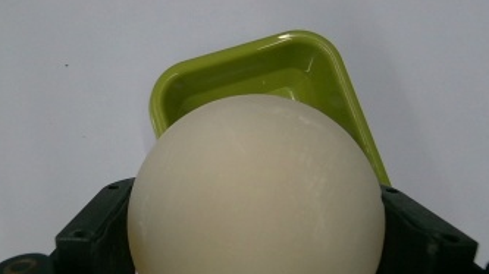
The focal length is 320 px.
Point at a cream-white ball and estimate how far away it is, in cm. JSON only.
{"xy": [256, 223], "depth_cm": 7.1}
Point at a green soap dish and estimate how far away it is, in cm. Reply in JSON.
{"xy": [288, 66], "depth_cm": 16.4}
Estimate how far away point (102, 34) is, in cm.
19.0
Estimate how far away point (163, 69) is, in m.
0.185
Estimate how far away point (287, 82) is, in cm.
16.9
